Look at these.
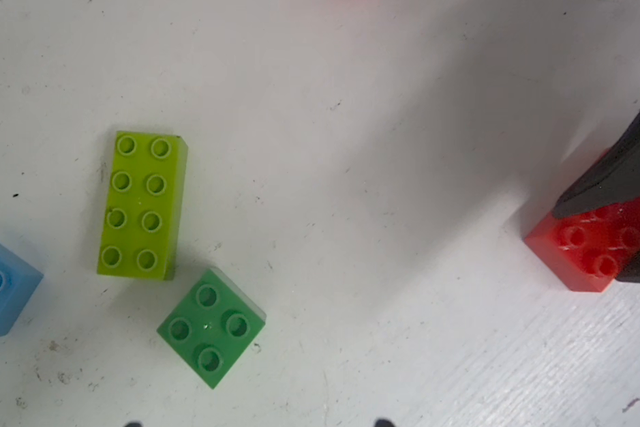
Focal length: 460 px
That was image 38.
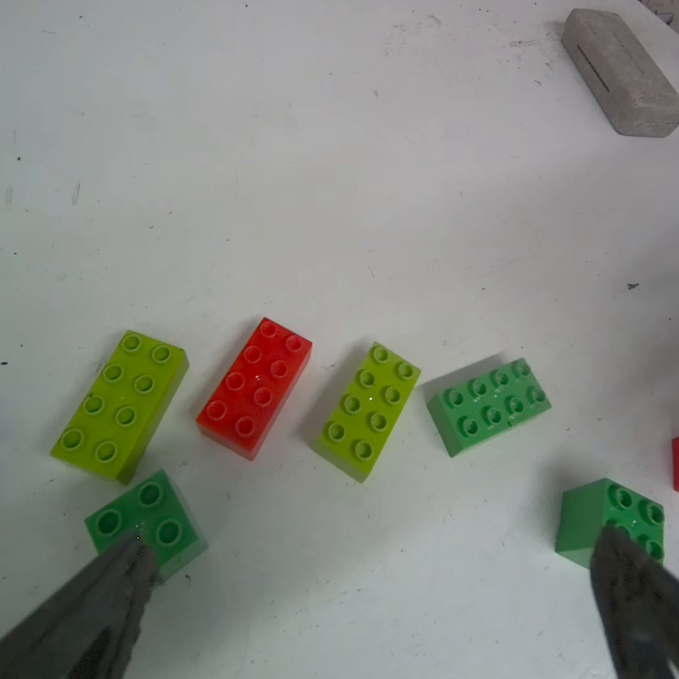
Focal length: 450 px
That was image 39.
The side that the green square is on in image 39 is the right.
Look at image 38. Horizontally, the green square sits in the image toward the left.
